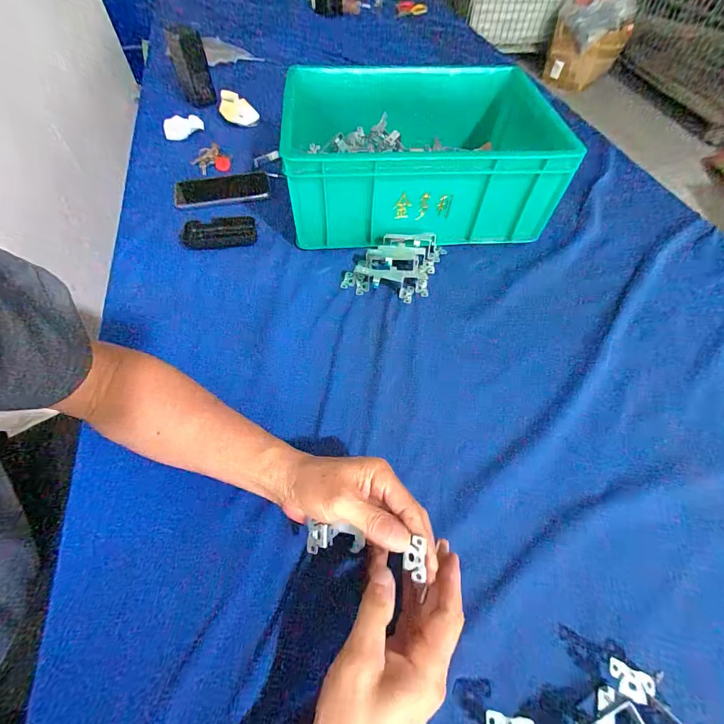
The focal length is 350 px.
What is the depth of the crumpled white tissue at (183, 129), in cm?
72.7
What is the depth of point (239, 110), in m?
0.747
